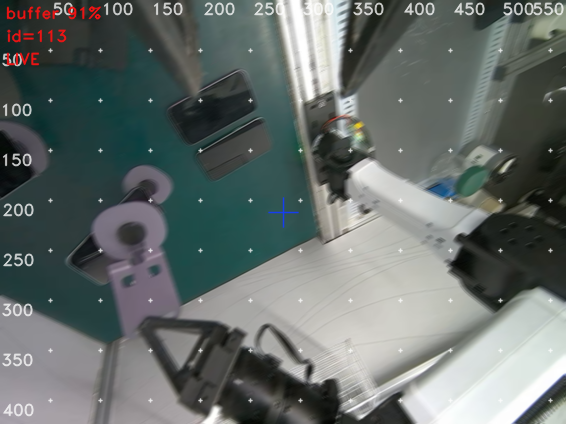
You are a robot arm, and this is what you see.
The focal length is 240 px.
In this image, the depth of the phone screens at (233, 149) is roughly 0.484m.
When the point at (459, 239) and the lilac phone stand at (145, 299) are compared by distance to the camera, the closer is the lilac phone stand at (145, 299).
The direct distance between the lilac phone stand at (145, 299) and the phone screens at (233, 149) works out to 0.315m.
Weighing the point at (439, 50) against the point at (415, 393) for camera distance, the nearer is the point at (415, 393).
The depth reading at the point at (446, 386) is 0.203m.
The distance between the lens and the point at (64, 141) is 0.373m.
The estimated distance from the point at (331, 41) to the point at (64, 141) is 0.480m.
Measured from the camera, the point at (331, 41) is 0.440m away.
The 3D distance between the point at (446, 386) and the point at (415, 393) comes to 0.026m.
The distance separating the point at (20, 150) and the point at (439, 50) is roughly 0.796m.
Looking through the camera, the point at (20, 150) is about 0.354m away.
